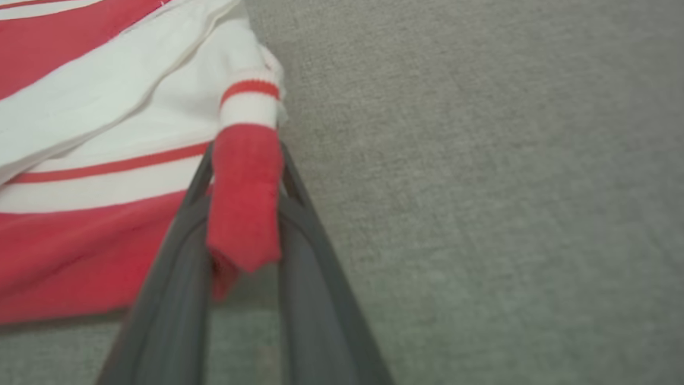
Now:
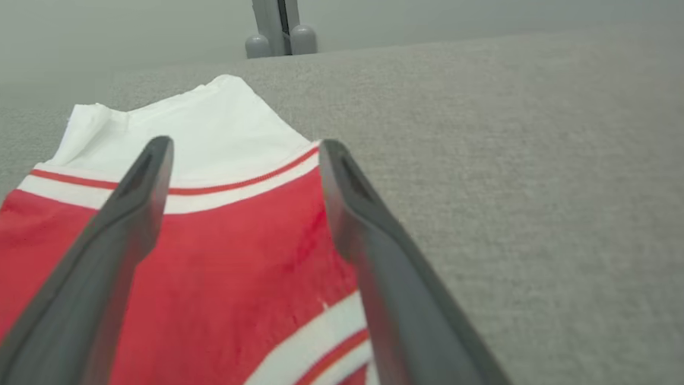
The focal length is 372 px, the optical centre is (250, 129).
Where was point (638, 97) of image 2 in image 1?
out of view
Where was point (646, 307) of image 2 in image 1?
out of view
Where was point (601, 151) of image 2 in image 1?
out of view
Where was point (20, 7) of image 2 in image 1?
out of view
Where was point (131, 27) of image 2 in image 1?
out of view
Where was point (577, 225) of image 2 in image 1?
out of view
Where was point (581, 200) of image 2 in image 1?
out of view
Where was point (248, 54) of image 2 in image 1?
out of view
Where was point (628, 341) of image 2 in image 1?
out of view
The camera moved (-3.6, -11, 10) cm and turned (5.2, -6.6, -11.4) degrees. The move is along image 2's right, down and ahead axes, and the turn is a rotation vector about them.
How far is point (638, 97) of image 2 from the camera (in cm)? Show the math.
Same point in image 1: out of view, so can't triangulate
Depth by eye ≈ 17.5 cm
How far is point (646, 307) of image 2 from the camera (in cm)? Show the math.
Same point in image 1: out of view, so can't triangulate
Depth by eye ≈ 10.6 cm
